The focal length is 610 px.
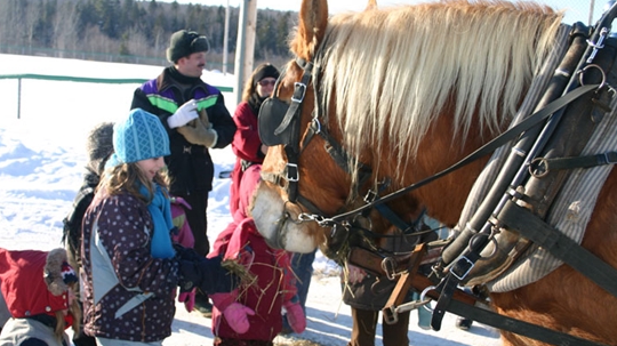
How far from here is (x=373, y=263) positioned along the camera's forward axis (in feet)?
7.26

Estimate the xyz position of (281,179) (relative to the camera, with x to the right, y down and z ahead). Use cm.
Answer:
(-9, 2, 202)

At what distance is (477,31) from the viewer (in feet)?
5.56

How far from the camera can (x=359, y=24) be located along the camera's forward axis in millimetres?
1859

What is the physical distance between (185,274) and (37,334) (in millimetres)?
724

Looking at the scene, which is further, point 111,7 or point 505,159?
point 111,7

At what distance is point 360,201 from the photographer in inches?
77.8

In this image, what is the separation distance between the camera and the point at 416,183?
173 centimetres

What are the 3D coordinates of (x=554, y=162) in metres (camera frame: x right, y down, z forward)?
(0.59, -0.02, 1.46)

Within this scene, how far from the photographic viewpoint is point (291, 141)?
1915 mm

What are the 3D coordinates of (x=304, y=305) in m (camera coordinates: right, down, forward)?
(-0.03, 0.95, 4.34)

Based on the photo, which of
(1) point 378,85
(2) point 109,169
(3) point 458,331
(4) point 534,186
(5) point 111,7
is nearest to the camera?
(4) point 534,186

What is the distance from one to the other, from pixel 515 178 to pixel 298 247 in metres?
0.85

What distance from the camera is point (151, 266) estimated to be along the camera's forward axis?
2.48 m

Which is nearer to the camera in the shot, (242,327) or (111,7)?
(242,327)

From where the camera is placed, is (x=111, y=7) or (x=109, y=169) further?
(x=111, y=7)

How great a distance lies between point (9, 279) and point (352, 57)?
1.90m

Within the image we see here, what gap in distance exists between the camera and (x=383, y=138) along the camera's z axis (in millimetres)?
1763

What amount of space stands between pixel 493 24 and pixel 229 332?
1979 millimetres

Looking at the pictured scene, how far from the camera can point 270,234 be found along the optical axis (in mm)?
2078

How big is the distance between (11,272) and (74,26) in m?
59.3

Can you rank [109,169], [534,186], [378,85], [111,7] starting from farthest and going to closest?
1. [111,7]
2. [109,169]
3. [378,85]
4. [534,186]

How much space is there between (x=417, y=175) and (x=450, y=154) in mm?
117
